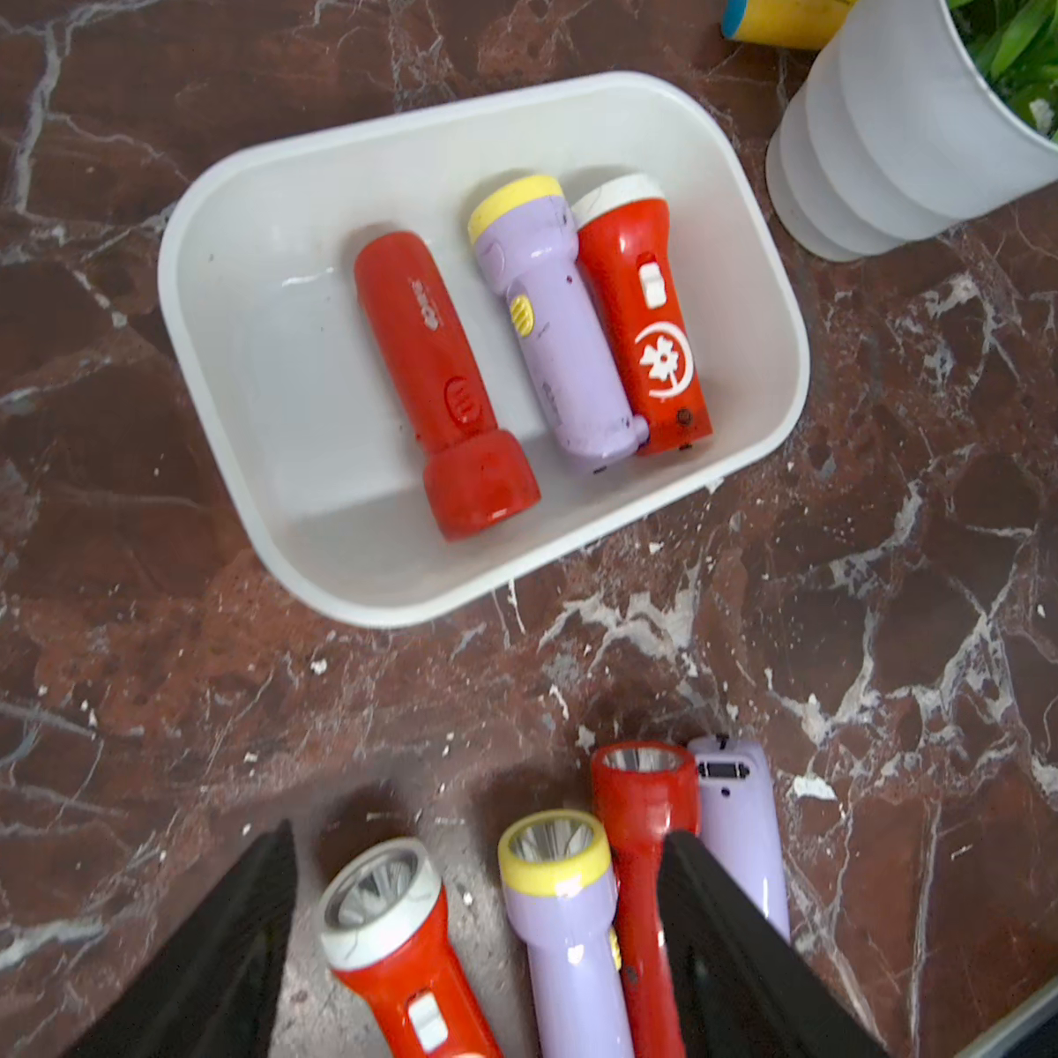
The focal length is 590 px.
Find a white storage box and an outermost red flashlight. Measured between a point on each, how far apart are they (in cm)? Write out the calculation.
White storage box: pixel (271, 226), depth ≈ 23.0 cm
Outermost red flashlight: pixel (482, 487), depth ≈ 23.4 cm
Gap in the image plane ≈ 12.6 cm
Depth gap = 23.4 - 23.0 = 0.4 cm
Total distance = sqrt(gap in the image plane^2 + depth gap^2) = sqrt(12.6^2 + 0.4^2) = 12.6 cm
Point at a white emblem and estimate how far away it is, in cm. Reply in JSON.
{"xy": [665, 358], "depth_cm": 27.6}
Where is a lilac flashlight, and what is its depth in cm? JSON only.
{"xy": [523, 233], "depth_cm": 25.6}
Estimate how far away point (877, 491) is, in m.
0.346
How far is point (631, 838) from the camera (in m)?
0.243
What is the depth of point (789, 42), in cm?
35.6
